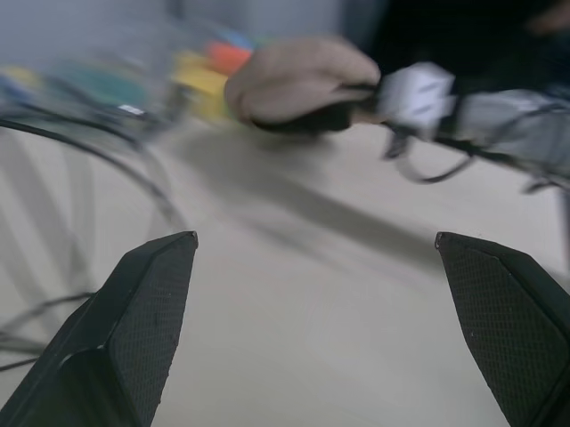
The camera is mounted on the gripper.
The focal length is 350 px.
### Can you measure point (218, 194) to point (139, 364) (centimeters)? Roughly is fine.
39 centimeters

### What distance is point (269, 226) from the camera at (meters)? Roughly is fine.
0.41 meters

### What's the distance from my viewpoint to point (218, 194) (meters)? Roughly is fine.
0.44 meters

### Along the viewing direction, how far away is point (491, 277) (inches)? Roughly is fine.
3 inches

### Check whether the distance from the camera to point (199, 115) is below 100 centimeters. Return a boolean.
True

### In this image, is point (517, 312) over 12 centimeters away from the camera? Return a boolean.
False

